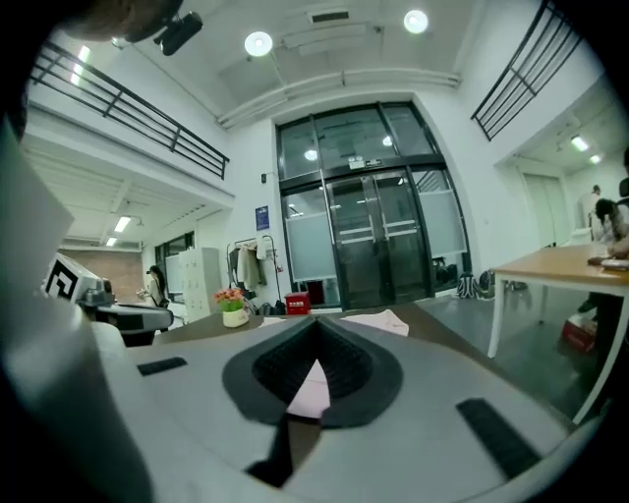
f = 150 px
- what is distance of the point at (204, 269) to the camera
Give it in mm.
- About 2496 mm.
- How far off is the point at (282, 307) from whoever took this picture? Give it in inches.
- About 89.2 in.
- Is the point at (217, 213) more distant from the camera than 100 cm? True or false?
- True.
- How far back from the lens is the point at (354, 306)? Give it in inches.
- About 99.1 in.
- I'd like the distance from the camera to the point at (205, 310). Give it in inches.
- About 95.0 in.
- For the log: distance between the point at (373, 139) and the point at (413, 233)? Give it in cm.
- About 213.4 cm.
